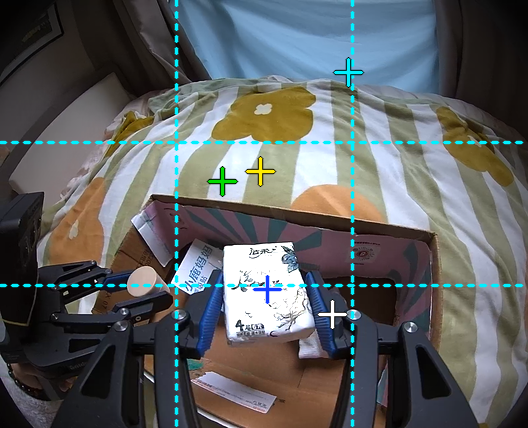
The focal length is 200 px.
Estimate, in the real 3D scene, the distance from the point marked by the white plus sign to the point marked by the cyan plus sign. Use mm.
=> roughly 925 millimetres
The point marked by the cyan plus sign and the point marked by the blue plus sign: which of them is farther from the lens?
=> the point marked by the cyan plus sign
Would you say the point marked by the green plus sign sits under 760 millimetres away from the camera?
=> yes
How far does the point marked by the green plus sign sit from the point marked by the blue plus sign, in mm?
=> roughly 254 millimetres
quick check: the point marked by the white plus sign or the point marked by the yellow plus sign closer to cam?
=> the point marked by the white plus sign
